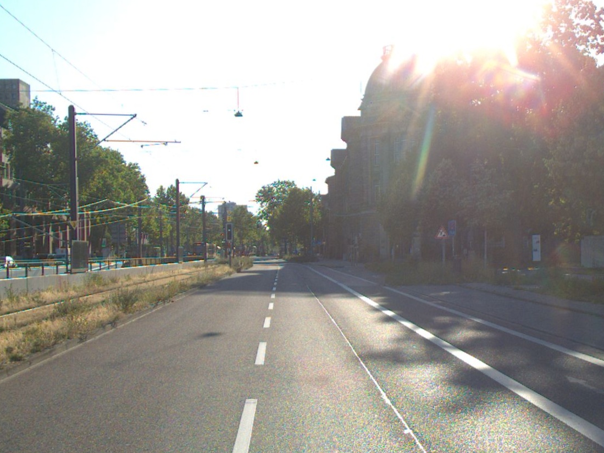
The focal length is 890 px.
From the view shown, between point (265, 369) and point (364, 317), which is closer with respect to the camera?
point (265, 369)

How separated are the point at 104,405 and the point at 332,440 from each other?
107 inches

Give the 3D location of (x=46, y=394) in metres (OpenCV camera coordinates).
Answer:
(-2.73, 1.72, 9.72)

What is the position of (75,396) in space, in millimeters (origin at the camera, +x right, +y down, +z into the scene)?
(-2394, 1720, 9596)

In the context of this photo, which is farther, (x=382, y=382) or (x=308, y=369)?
(x=308, y=369)

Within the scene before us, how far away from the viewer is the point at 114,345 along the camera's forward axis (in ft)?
47.8

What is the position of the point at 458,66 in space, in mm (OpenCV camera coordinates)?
(12084, -11831, 68210)

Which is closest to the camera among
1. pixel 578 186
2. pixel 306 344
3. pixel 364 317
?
pixel 306 344

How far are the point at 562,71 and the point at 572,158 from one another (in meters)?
39.1

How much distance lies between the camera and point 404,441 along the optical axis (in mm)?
7301

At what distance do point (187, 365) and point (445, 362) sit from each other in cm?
361

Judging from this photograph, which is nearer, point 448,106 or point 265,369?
point 265,369

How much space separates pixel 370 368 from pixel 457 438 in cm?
442

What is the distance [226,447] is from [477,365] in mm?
5451

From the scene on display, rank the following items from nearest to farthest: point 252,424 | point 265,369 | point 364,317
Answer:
point 252,424 < point 265,369 < point 364,317

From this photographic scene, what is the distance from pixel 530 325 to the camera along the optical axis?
61.4ft

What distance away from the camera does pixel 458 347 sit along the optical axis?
1425 centimetres

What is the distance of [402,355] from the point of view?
42.8 ft

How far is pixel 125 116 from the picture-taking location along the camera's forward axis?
37.4 m

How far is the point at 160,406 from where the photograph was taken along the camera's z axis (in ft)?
29.3

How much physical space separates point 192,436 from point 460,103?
6076 centimetres

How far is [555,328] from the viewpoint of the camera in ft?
57.1

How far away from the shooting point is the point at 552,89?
55.3 m
